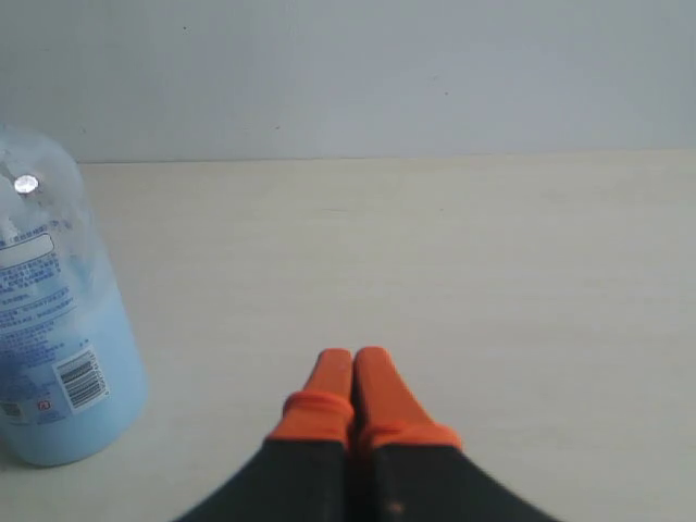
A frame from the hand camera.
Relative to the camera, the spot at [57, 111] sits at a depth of 0.656 metres.
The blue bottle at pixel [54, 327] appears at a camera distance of 0.273 metres.
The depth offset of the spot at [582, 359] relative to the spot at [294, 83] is -0.259 metres.
